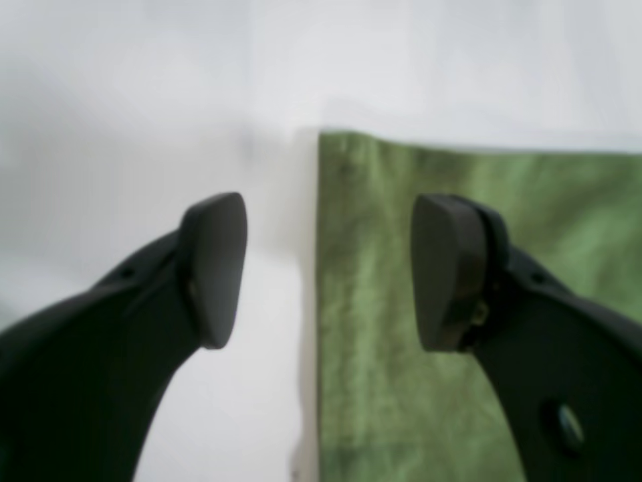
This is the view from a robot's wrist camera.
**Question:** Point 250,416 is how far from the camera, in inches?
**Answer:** 5.9 in

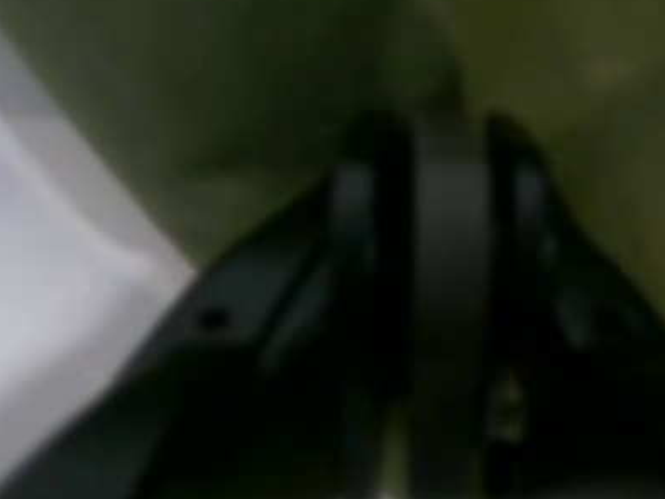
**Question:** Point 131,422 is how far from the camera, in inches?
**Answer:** 2.9 in

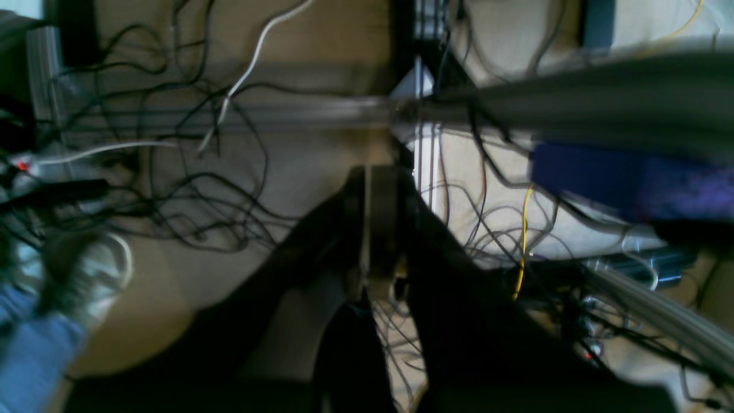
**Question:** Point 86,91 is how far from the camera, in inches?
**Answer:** 20.3 in

